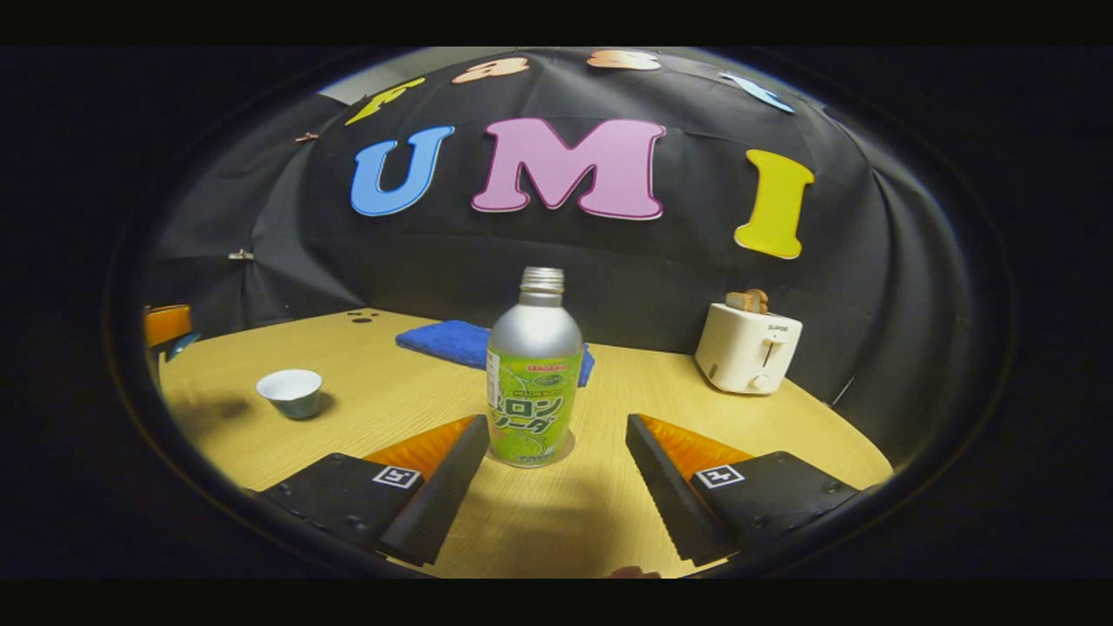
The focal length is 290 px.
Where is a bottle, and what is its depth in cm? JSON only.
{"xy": [535, 382], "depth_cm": 17.9}
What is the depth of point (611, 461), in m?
0.223
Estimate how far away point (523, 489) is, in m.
0.181
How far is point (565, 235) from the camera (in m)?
0.523
